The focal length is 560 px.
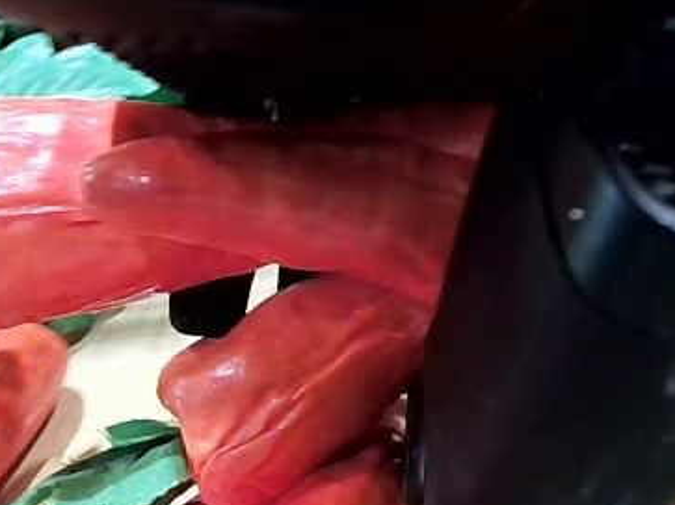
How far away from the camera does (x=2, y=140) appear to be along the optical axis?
0.078 metres

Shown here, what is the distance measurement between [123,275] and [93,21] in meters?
0.037

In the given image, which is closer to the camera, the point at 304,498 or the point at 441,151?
the point at 441,151

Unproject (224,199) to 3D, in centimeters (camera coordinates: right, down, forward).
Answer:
(-1.4, -0.7, 6.9)

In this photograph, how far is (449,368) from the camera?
0.213 feet

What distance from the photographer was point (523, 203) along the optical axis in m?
0.050

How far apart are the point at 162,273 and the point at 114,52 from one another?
0.032 meters

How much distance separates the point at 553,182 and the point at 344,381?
0.050 meters

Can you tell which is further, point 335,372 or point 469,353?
point 335,372

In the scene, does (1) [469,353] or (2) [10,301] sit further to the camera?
(2) [10,301]

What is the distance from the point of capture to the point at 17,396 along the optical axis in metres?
0.150

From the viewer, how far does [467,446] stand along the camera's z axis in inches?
2.52

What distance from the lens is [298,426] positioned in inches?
3.49

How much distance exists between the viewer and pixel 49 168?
7.6 centimetres

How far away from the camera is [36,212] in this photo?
2.99 inches

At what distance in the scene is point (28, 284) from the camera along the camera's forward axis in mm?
79

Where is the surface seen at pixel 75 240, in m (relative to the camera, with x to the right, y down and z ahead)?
(-0.035, -0.002, 0.077)

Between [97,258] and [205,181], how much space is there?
0.021m

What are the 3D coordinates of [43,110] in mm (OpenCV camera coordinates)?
(-41, -20, 80)
